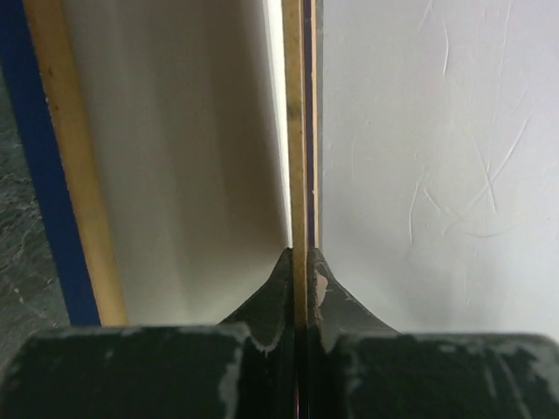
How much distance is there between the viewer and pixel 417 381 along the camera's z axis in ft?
0.100

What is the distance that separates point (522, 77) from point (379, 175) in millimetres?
229

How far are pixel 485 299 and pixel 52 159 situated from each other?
0.604 m

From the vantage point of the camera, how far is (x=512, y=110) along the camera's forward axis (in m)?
0.482

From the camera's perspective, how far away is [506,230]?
0.526 m

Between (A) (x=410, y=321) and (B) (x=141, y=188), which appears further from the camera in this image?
(A) (x=410, y=321)

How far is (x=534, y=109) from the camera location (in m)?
0.472

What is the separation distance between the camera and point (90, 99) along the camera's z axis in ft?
0.524

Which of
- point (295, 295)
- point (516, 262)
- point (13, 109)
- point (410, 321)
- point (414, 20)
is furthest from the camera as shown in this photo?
point (410, 321)

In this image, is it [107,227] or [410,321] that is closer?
[107,227]

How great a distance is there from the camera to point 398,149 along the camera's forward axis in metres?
0.551

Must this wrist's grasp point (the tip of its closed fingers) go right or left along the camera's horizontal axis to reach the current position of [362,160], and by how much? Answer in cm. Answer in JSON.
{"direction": "right", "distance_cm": 12.0}

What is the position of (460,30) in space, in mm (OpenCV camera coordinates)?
(239, -237, 479)

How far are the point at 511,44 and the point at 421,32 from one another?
0.115 m

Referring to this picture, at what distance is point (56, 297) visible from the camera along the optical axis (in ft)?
0.574

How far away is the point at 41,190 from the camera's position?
0.161m

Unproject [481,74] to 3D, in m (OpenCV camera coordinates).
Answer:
(0.271, -0.181, 0.484)

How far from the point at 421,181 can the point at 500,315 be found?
248 mm

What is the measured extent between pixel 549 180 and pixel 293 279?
53.1 cm

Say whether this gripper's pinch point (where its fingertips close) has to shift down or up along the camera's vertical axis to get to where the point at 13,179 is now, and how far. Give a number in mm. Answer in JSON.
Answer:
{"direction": "up", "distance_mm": 31}

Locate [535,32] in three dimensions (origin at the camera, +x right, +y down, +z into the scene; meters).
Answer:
(0.323, -0.224, 0.449)

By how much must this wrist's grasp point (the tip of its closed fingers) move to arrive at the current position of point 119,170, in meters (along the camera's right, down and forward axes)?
(-0.080, -0.036, 0.023)

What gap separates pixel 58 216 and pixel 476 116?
1.685 feet

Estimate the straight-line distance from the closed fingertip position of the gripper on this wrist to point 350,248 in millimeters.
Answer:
491

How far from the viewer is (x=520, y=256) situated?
0.528 metres

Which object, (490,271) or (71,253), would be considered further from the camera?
(490,271)

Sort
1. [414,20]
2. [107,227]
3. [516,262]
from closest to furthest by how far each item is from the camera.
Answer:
[107,227], [414,20], [516,262]
